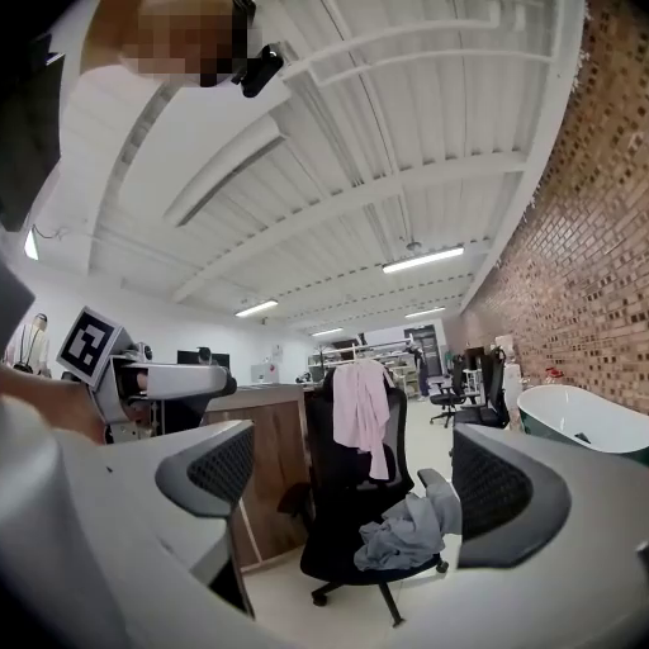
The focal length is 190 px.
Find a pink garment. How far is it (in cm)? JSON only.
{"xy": [361, 413], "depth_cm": 87.0}
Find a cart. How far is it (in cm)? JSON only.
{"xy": [265, 464], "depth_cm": 72.5}
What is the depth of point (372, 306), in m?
5.398
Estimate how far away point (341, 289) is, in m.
4.257
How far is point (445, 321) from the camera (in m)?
5.567
